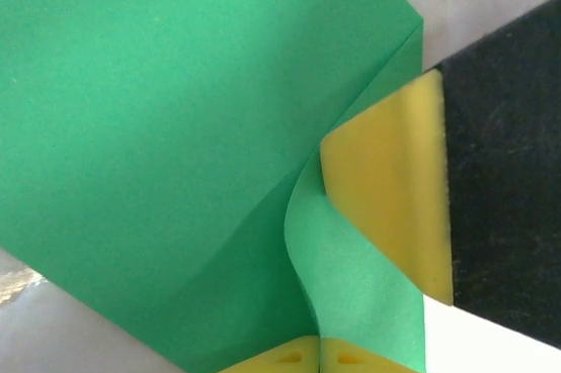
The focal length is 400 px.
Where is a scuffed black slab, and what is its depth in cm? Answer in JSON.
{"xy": [548, 94], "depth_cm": 4.0}
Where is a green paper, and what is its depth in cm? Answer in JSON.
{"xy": [172, 96], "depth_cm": 7.8}
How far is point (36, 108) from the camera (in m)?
0.07
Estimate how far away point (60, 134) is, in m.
0.07
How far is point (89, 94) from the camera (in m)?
0.07
